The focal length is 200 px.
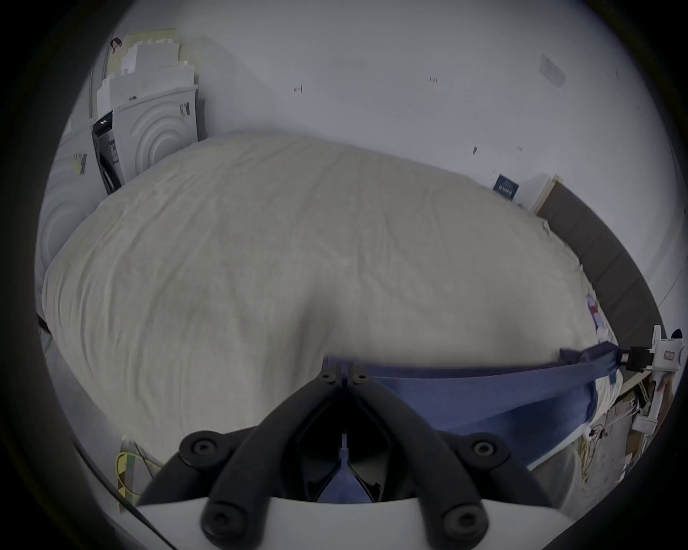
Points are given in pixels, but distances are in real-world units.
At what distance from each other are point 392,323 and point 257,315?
0.556 ft

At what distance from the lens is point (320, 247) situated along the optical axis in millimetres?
320

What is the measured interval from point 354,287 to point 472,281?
235mm

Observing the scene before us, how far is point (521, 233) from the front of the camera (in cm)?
57.4

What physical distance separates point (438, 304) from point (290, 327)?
0.704 ft

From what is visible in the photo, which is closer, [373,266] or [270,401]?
[270,401]

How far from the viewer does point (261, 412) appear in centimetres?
16.0

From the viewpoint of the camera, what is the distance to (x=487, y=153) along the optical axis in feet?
2.651

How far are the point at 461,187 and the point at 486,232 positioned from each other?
1.222 ft

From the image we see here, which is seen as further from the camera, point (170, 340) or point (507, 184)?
point (507, 184)

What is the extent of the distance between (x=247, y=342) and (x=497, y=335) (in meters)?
0.370

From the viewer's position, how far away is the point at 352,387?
81mm

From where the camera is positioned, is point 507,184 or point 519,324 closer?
point 519,324

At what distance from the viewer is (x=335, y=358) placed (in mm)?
212

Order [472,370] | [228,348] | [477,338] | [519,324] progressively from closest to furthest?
[228,348]
[472,370]
[477,338]
[519,324]

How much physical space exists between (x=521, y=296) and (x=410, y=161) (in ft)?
2.566

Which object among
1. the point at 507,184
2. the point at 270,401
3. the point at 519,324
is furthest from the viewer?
the point at 507,184

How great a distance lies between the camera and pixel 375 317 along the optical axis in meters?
0.256

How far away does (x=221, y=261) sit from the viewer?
26.8 centimetres

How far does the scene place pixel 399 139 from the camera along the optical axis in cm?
87.5

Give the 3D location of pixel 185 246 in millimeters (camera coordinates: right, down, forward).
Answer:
(-267, -49, 271)

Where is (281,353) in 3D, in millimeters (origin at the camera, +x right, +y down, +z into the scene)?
(-69, 86, 204)

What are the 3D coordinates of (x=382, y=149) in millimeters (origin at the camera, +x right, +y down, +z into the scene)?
(200, -667, 926)
